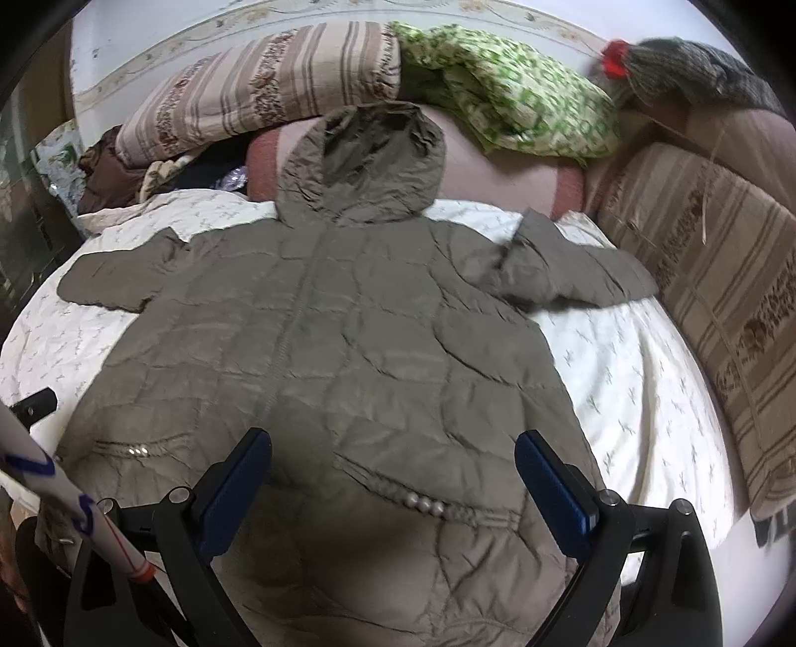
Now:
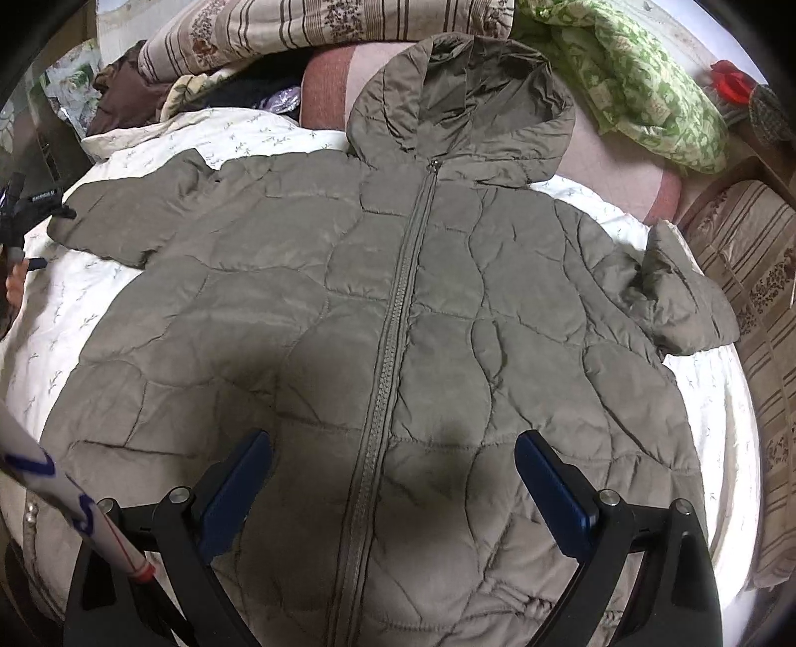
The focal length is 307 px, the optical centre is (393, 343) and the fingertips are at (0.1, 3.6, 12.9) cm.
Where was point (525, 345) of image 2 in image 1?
[380, 321]
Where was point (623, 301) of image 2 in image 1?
[479, 280]
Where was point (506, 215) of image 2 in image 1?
[384, 241]
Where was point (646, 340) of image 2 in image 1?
[497, 302]
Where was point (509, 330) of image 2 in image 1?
[368, 314]
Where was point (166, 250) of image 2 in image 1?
[157, 298]
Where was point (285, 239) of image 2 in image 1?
[230, 282]
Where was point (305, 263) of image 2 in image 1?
[241, 294]
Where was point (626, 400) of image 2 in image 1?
[464, 343]
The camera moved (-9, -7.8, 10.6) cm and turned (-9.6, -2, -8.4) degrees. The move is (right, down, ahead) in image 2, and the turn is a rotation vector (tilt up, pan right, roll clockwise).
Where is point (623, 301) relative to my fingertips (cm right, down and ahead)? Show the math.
Same point in image 1: (479, 280)
Lens distortion: too large to triangulate
Depth by eye ≈ 23.5 cm
Right of the camera ≈ 22.3 cm
Down from the camera ≈ -4.1 cm
From the fingertips = (right, down, depth) − fingertips = (22.3, -4.1, 23.5) − (0.1, 3.6, 12.9) = (22.2, -7.7, 10.6) cm
Would the fingertips close on that exact spot? no
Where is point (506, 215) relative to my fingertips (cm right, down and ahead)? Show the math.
Same point in image 1: (384, 241)
Lens distortion: too large to triangulate
Depth by eye ≈ 28.7 cm
Right of the camera ≈ 11.8 cm
Down from the camera ≈ -13.5 cm
From the fingertips = (right, down, depth) − fingertips = (11.8, -13.5, 28.7) − (0.1, 3.6, 12.9) = (11.7, -17.1, 15.8) cm
Would the fingertips close on that exact spot? no
